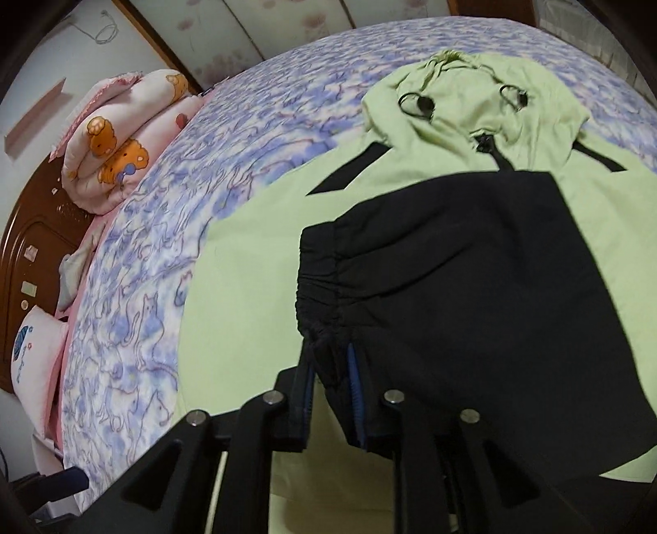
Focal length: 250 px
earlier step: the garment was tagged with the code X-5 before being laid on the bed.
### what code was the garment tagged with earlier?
it was tagged with the code X-5.

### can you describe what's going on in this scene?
a light green and black hooded garment is laid out on a bed with a purple and white patterned cover, and black gripper jaws are reaching in at the bottom. off to the left there's pink bedding with cartoon bears, a pillow and a dark wooden headboard.

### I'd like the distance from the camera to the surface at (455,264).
The surface at (455,264) sits about 12.6 cm away.

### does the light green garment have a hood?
yes, there's a hood at the top of it.

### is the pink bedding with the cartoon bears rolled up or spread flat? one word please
rolled

